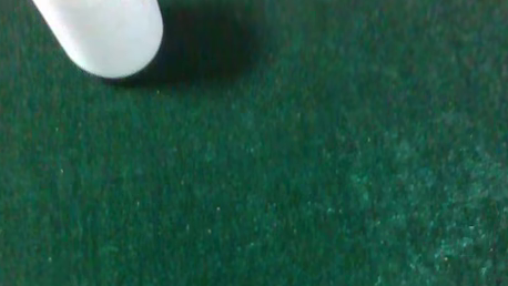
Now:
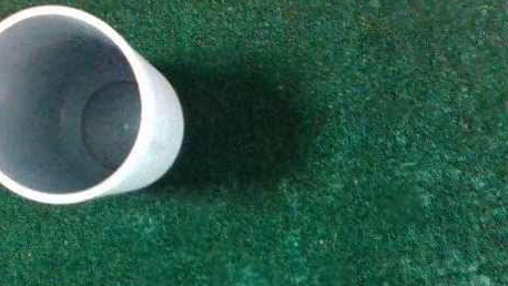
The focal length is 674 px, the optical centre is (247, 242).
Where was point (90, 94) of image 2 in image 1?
hidden
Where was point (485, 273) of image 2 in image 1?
[404, 138]
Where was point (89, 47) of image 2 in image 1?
out of view
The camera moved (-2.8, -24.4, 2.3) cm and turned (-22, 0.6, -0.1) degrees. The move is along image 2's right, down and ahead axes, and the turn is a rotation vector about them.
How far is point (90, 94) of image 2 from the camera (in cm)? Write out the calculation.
Match in image 1: hidden, so can't triangulate
Depth by eye ≈ 36.1 cm
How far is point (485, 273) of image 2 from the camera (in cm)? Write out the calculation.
Match in image 1: (404, 138)
Lens distortion: small
Without the rotation = (404, 138) rotated by (22, -0.6, 0.1) degrees = (420, -158)
Disparity in y = -158 - 273 = -431 px
Pixels from centre = -158 - 242 = -400 px
Depth = (focal length × move down - pixels from centre × move ahead) / disparity = (674 × (-24.4) - (-400) × 2.3) / (-431) = (-16445.6 - (-920)) / (-431) = -15525.6 / (-431) = 36.0 cm
